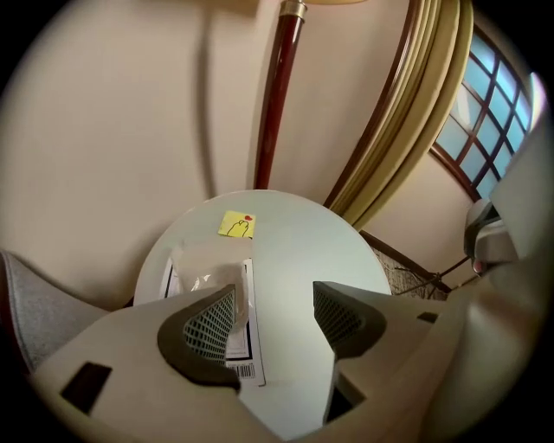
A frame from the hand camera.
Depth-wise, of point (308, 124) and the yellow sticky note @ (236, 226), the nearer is the yellow sticky note @ (236, 226).
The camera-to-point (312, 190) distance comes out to seventy-seven centimetres.
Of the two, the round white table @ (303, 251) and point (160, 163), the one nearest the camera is the round white table @ (303, 251).
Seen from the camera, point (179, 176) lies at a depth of forty-five centimetres.
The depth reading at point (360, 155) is fifty-two centimetres.
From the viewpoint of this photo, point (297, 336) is fifteen centimetres away.
